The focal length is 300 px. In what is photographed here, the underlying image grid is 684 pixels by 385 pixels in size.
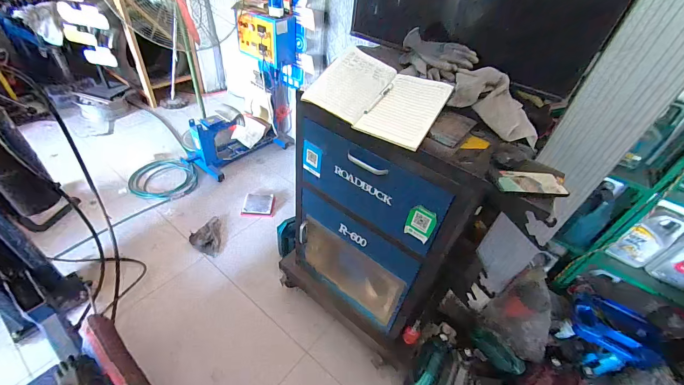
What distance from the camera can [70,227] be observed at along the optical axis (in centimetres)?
165.0

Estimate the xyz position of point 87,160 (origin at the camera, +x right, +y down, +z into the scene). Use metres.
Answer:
(-1.717, -0.218, 2.044)

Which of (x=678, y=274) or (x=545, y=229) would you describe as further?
(x=678, y=274)

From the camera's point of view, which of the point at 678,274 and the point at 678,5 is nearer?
the point at 678,5

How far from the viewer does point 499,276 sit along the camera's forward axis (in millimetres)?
1225

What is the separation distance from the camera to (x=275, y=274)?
67.52 inches

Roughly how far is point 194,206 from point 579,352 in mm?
2229

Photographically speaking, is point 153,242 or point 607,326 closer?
point 607,326

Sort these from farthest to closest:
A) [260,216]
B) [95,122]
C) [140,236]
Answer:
[95,122] → [260,216] → [140,236]

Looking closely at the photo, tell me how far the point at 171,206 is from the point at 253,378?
3.960 feet

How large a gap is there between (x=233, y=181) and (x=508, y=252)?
1.79 meters

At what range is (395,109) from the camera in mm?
797

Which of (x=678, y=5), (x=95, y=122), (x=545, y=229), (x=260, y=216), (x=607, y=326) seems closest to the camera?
(x=678, y=5)

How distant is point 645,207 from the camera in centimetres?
115.3

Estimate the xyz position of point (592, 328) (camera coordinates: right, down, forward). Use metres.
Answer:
(1.063, 0.574, 1.286)

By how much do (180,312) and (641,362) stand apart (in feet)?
6.48

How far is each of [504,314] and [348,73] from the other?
1.12m

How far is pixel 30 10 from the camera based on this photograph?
188.3 cm

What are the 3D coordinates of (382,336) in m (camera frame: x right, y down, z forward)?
(0.179, 0.636, 1.345)

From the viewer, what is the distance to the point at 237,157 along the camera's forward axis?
2325mm

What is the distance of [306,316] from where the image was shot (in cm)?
154.9

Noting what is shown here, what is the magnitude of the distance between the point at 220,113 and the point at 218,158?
39.5 centimetres

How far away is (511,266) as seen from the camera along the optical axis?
1171mm
